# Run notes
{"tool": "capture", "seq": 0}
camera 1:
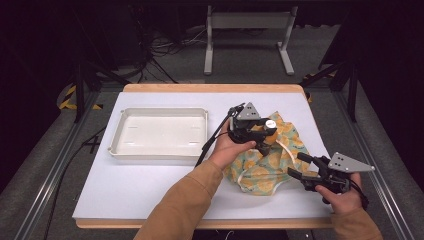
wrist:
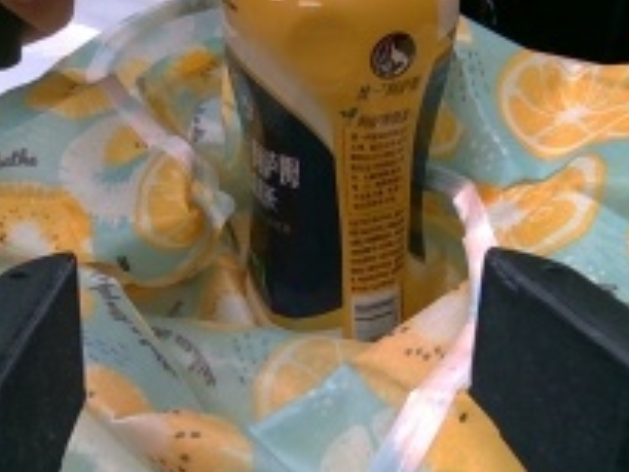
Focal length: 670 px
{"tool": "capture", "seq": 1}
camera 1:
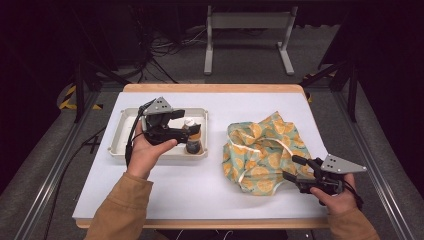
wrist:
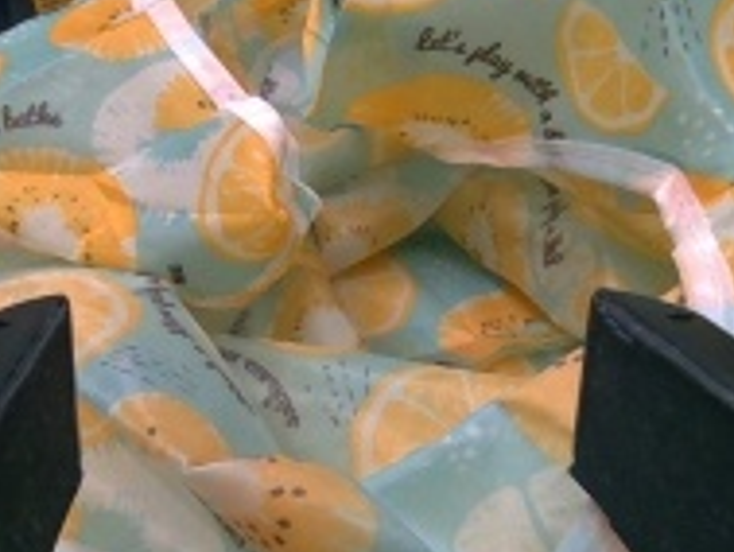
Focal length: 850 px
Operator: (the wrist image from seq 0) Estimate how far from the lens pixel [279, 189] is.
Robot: 18.6 cm.
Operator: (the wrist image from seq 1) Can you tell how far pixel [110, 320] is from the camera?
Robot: 15.4 cm.
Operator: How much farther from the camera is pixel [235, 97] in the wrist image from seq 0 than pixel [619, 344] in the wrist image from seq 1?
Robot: 9.4 cm.
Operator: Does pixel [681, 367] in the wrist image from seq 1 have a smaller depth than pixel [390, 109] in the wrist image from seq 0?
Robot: Yes.
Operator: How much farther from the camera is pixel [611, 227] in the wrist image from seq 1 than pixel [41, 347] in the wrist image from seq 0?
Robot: 11.0 cm.
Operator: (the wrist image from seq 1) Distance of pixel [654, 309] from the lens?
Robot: 9.2 cm.
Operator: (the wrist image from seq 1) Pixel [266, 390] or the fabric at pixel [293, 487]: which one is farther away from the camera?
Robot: Pixel [266, 390].
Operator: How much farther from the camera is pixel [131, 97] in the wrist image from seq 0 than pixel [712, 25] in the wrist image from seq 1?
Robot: 3.7 cm.
